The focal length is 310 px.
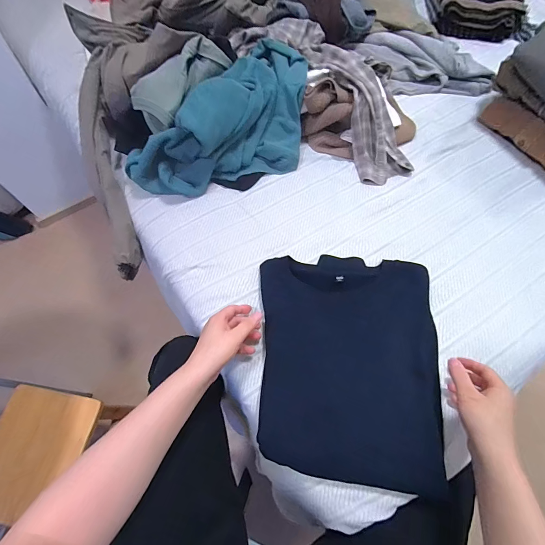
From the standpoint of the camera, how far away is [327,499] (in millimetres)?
453

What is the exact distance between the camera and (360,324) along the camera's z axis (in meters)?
0.512

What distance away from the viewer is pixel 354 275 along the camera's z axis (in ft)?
1.844

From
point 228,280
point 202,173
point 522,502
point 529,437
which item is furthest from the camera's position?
point 529,437

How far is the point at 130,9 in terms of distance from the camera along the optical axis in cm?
80.2

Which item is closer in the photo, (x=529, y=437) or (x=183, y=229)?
(x=183, y=229)

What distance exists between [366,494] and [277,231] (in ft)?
1.529

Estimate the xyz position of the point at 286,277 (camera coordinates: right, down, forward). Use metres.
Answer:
(0.026, 0.009, 0.570)

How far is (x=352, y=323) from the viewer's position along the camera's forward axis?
1.687 ft

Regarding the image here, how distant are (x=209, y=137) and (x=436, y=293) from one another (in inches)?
20.24

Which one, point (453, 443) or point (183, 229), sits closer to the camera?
point (453, 443)

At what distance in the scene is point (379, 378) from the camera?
47.6 cm

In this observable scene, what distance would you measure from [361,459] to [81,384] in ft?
3.478

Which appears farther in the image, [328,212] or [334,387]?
[328,212]

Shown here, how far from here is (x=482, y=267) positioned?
60.2cm

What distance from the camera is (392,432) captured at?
1.474 ft

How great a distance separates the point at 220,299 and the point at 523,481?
48.1 cm

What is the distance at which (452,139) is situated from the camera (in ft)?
2.466

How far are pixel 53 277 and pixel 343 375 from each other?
1.585m

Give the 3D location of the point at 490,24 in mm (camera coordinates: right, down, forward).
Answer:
(641, -728, 913)

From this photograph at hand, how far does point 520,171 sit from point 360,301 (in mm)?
534

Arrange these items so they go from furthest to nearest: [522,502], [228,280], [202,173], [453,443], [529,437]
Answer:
[529,437] → [202,173] → [228,280] → [453,443] → [522,502]

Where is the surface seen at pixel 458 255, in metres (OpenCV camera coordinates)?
(0.367, -0.033, 0.612)
